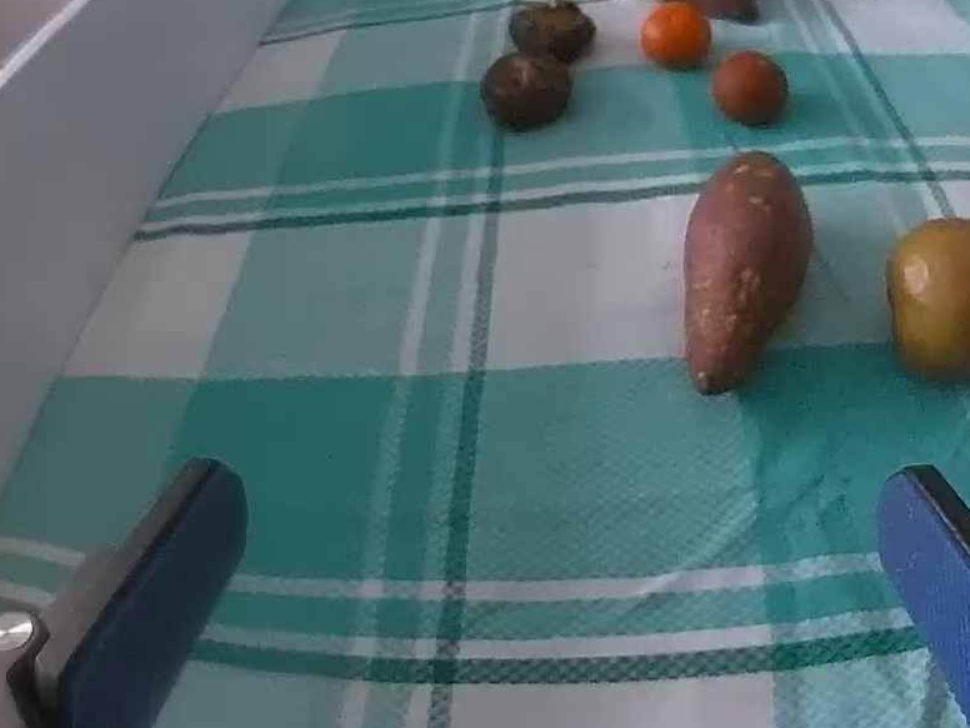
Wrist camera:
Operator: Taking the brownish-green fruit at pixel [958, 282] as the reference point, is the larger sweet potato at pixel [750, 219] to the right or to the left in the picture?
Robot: left
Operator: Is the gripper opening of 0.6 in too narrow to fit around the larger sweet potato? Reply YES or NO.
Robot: YES
